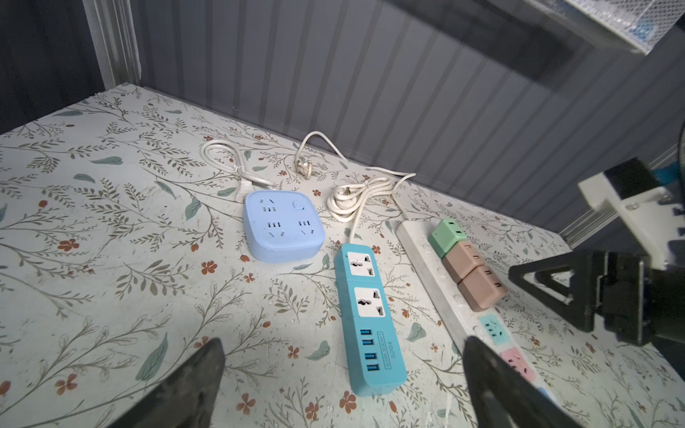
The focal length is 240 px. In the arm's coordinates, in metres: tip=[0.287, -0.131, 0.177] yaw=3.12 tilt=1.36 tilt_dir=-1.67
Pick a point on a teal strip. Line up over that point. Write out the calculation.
Teal strip: pixel (365, 315)
Going straight down, the gripper lands: below the image
Gap right in the image: about 0.078 m
Gap up in the image: about 0.098 m
Image right, in the arm's axes = (cos(yaw), sin(yaw)) = (cos(3.12), sin(3.12)) = (-1.000, 0.022)
Image up, in the arm's axes = (-sin(yaw), cos(yaw)) = (-0.022, -1.000)
Move = gap right * image right + gap up * image up = 0.078 * (-1.000, 0.022) + 0.098 * (-0.022, -1.000) = (-0.080, -0.096) m
New position = tip + move = (0.287, -0.131) + (-0.080, -0.096) = (0.207, -0.227) m
Length of the move = sqrt((-0.080)^2 + (-0.096)^2) = 0.125 m
Lined up before moving (within 0.02 m)? 0.125 >= 0.02, so no
